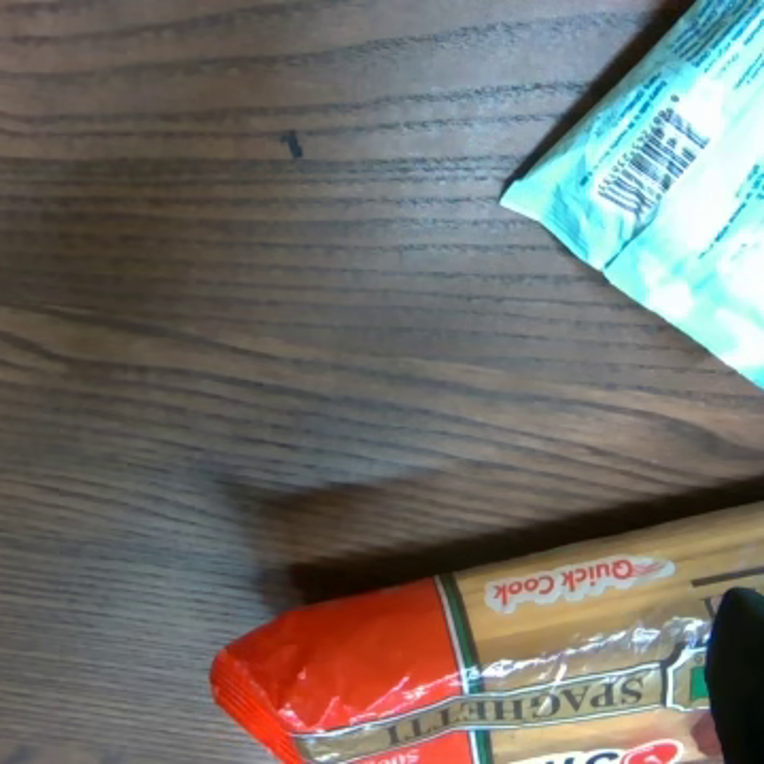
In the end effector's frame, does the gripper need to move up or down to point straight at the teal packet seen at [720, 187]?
up
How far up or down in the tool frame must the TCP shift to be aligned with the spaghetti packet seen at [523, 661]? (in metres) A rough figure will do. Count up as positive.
-0.07
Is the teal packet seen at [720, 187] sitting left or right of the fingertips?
right
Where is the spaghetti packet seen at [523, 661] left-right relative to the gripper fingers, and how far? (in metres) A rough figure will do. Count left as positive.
-0.05
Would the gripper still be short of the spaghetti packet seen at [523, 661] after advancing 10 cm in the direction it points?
no
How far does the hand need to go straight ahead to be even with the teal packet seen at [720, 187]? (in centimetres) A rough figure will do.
9
